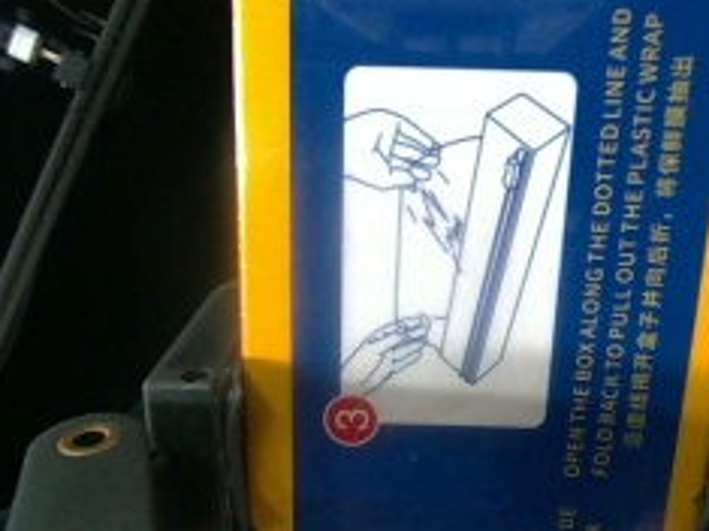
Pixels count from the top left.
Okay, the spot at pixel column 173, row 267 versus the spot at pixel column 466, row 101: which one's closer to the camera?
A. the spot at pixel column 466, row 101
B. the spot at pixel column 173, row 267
A
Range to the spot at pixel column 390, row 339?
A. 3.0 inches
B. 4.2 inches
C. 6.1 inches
A
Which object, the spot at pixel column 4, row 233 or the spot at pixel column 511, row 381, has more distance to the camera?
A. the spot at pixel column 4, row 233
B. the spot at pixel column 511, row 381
A
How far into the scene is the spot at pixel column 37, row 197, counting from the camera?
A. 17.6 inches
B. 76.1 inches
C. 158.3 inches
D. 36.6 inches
D
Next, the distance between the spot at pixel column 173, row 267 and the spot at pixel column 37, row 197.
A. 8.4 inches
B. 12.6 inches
A
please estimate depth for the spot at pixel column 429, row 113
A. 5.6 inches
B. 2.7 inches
B
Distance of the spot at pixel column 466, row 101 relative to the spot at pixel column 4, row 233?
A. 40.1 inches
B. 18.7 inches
A
